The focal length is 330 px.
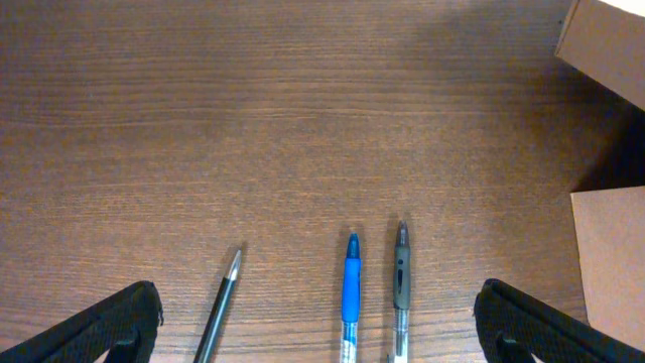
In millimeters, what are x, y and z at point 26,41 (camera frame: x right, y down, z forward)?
(-230, -109, 251)

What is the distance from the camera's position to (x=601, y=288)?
0.673 feet

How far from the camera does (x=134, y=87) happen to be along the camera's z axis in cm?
24.5

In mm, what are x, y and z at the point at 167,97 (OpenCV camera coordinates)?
(-116, -64, 243)

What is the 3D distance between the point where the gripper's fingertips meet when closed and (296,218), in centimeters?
13.7

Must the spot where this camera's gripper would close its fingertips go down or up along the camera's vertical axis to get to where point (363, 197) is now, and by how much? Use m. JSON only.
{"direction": "up", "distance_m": 0.023}

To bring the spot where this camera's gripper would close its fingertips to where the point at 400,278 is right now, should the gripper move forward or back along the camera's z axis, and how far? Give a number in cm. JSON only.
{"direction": "forward", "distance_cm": 12.2}

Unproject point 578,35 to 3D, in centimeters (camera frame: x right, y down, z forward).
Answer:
(15.9, -9.1, 20.1)

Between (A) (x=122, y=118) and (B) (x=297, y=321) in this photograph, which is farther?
(A) (x=122, y=118)

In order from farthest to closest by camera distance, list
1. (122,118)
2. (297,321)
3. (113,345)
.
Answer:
(122,118)
(297,321)
(113,345)

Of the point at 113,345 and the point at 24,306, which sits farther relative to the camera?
the point at 24,306

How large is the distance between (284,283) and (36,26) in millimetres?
276

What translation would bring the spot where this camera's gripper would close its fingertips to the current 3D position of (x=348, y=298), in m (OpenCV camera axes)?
(0.017, 0.042, 0.117)

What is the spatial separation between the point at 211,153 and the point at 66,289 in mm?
139

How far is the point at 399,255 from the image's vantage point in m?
0.219

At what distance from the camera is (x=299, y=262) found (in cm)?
22.7

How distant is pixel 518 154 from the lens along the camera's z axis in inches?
9.14

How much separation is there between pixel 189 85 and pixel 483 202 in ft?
0.753

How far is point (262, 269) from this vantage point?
22.7 centimetres

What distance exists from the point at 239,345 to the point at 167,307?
5.6 cm

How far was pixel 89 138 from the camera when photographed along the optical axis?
0.790 ft

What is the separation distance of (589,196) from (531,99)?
3.04 inches

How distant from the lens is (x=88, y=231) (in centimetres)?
23.3

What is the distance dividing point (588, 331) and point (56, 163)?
308 millimetres

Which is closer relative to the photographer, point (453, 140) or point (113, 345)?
point (113, 345)

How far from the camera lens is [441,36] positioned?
0.800 feet

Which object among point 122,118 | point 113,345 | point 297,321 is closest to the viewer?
point 113,345
